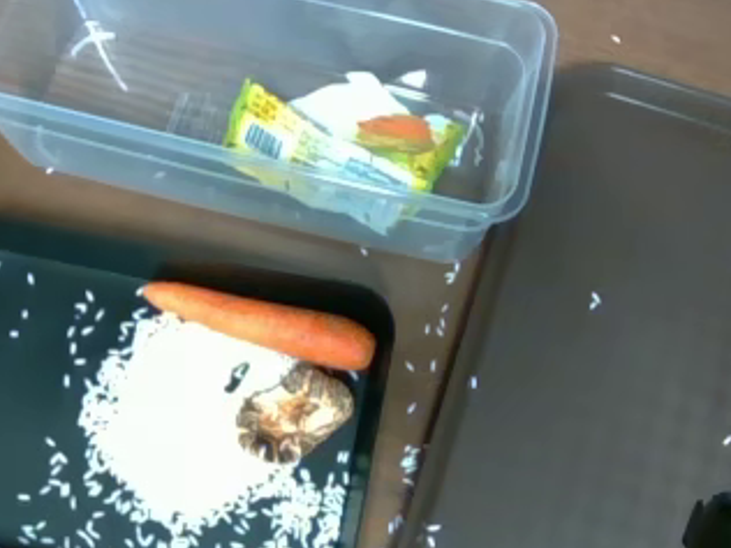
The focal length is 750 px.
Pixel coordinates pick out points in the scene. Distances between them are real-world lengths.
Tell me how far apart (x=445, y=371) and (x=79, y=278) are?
8.72 inches

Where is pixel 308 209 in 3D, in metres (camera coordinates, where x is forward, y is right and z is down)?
(0.416, -0.032, -0.036)

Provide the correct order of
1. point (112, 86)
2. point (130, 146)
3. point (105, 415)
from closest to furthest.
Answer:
1. point (130, 146)
2. point (105, 415)
3. point (112, 86)

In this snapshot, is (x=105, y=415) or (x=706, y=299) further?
(x=706, y=299)

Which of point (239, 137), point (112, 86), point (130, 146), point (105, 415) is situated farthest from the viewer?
point (112, 86)

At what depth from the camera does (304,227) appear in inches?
17.70

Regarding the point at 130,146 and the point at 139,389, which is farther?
the point at 139,389

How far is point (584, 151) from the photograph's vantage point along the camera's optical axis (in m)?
0.484

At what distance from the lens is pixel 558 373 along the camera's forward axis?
1.431 ft

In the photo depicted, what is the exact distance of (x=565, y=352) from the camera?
0.440 meters

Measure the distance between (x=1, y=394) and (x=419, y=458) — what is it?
0.238 m

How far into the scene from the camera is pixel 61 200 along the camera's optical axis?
459mm

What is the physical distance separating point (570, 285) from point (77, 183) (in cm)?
30.9

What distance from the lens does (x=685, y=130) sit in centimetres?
49.3

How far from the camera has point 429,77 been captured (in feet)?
1.562

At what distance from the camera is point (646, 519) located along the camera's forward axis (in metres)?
0.412

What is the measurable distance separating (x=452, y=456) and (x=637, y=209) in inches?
7.63

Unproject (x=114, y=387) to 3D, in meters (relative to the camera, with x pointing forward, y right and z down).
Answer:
(0.419, -0.142, 0.064)

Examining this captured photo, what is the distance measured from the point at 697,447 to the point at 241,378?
0.845ft

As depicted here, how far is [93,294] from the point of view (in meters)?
0.437

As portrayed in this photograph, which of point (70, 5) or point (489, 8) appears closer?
point (489, 8)

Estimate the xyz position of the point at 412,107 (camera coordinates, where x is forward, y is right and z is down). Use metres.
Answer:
(0.483, 0.030, -0.107)

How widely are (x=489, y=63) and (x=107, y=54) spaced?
251 millimetres
